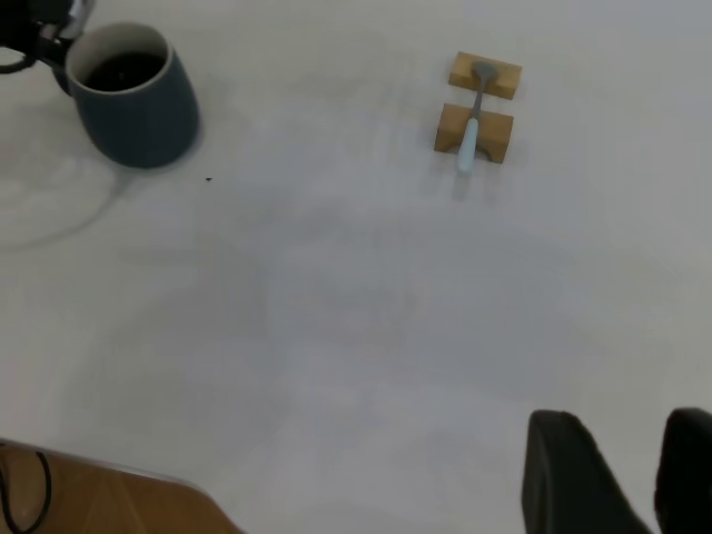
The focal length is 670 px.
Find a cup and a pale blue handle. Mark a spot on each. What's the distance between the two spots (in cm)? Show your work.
Cup: pixel (135, 108), depth: about 49.3 cm
Pale blue handle: pixel (465, 156), depth: about 53.4 cm
Offset across the image: about 24.8 cm
Depth offset = 53.4 - 49.3 = 4.1 cm
Straight-line distance = sqrt(offset across the image^2 + depth offset^2) = sqrt(24.8^2 + 4.1^2) = 25.1 cm
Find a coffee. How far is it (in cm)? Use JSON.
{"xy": [122, 72], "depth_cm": 53.7}
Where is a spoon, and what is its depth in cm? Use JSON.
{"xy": [485, 71], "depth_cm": 60.0}
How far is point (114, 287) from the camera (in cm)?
51.1
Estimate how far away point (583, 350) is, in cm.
49.9
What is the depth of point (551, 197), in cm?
56.1
